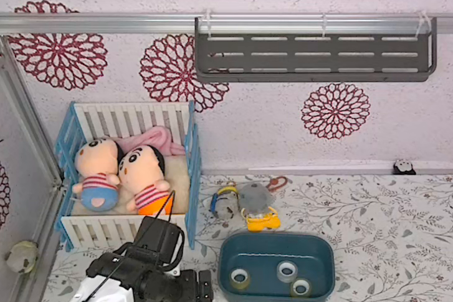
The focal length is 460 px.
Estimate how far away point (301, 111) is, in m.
1.15
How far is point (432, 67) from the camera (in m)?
0.93
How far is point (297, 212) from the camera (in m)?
1.16
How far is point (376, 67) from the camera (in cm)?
96.1
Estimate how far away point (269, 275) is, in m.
1.03
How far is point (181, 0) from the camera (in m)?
0.93
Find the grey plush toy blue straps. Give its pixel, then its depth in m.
(225, 202), 1.112 m
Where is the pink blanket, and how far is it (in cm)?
(161, 137), 112.6 cm
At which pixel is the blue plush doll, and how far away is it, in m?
(98, 160), 1.074 m
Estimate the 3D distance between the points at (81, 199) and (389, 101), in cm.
76.8
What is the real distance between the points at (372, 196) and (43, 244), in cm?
82.9
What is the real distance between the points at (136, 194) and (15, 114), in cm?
35.3
